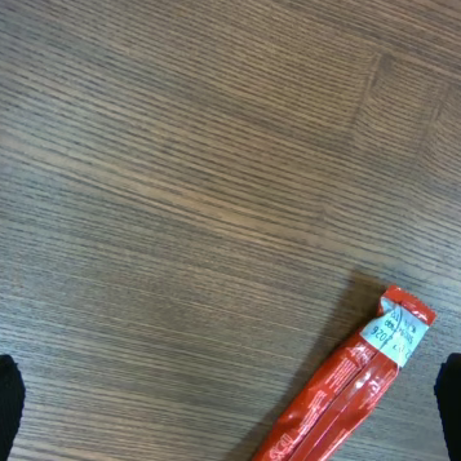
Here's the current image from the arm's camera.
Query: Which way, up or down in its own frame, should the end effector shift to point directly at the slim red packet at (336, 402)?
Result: down
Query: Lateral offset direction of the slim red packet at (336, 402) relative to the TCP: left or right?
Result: right
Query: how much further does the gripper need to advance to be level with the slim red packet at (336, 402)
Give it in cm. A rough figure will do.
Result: 7 centimetres
